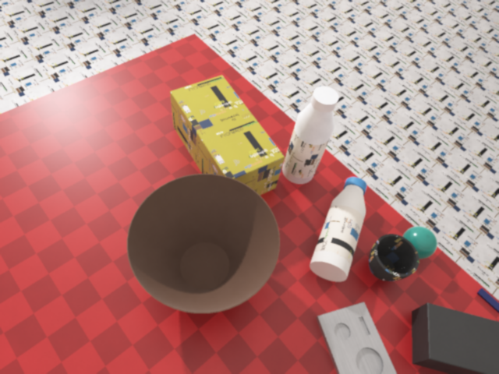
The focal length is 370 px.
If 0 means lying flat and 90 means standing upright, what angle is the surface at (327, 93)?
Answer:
0 degrees
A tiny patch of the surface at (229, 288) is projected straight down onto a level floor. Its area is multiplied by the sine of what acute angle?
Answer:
34 degrees
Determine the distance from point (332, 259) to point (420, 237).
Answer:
0.127 m
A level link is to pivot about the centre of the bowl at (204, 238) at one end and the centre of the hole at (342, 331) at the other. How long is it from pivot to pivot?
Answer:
0.181 m
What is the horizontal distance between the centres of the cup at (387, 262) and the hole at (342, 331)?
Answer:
0.108 m
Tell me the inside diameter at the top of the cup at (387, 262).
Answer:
0.049 m
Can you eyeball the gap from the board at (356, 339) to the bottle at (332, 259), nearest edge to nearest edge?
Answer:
0.030 m
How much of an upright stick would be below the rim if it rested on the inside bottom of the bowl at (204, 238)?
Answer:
0.086 m
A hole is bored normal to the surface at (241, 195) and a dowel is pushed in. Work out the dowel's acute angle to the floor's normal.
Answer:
67 degrees
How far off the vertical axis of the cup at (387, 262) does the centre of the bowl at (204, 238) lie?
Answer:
0.232 m
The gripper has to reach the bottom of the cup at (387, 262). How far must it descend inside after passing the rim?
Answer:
0.042 m
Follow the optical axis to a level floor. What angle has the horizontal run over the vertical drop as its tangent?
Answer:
33 degrees
